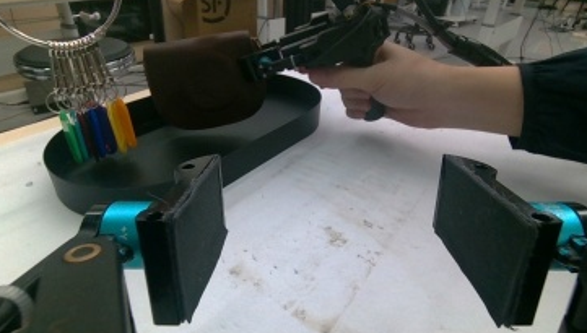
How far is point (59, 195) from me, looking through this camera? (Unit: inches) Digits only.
10.8

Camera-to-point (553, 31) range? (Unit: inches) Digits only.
142.7

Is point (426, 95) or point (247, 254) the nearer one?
point (247, 254)

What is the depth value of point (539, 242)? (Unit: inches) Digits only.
2.7

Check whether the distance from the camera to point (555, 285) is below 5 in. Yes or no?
No

